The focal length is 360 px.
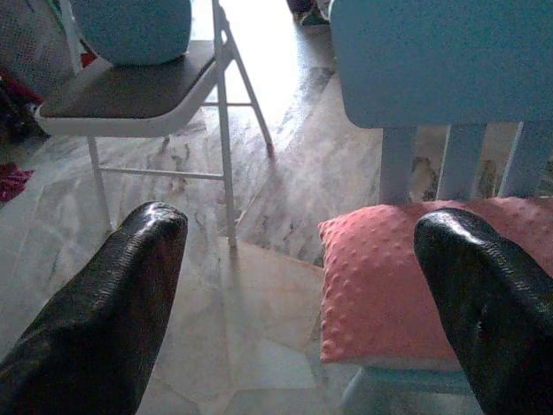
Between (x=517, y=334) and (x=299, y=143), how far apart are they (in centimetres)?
112.8

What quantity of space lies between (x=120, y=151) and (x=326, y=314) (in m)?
1.039

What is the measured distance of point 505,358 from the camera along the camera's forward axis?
6.5cm

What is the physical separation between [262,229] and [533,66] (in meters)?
0.695

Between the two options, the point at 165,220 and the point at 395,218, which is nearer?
the point at 165,220

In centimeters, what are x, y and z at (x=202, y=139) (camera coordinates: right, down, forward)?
(-25.2, -23.1, 123.4)

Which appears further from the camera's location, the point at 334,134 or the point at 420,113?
the point at 334,134

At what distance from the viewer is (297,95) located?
132.4 cm

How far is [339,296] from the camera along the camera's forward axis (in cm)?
46.6

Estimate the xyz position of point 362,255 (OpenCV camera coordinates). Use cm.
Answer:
(11.5, 6.5, 48.2)

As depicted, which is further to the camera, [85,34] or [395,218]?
[85,34]

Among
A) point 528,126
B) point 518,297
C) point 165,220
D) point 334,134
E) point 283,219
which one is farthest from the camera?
point 334,134

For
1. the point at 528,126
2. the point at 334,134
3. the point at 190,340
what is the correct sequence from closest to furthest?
the point at 528,126, the point at 190,340, the point at 334,134

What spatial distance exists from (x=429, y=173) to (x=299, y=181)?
14.64 inches

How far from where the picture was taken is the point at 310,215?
3.260ft

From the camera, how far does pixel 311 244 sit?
94.0 centimetres

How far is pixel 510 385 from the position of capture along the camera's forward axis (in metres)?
0.064

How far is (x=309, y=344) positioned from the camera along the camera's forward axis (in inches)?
31.47

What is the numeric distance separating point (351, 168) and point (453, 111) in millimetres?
606

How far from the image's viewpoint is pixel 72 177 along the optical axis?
126.7 cm

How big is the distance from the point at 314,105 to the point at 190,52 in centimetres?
53.5

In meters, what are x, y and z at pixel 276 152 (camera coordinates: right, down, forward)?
(-0.001, -0.174, 1.154)

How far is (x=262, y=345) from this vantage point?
81.0 centimetres
